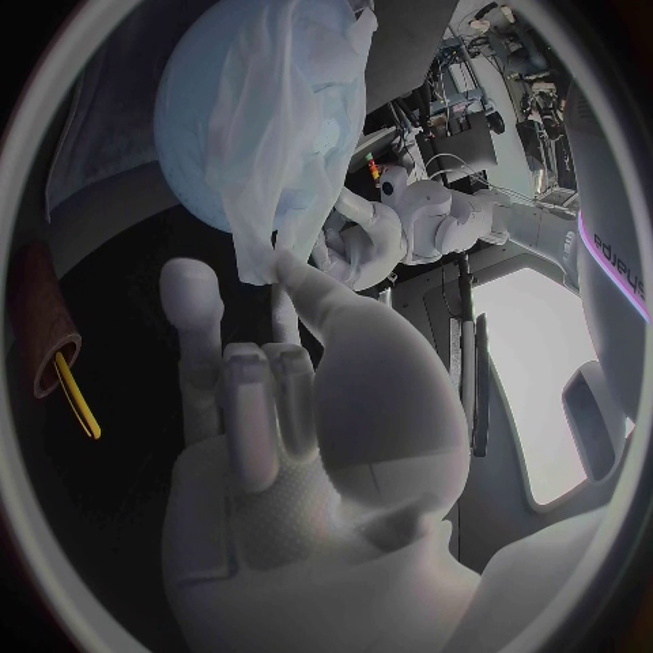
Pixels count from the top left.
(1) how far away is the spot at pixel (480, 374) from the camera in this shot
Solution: Around 17 inches.
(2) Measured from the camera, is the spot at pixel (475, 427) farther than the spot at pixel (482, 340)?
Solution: No.
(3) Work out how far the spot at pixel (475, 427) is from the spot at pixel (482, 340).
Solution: Around 9 inches.
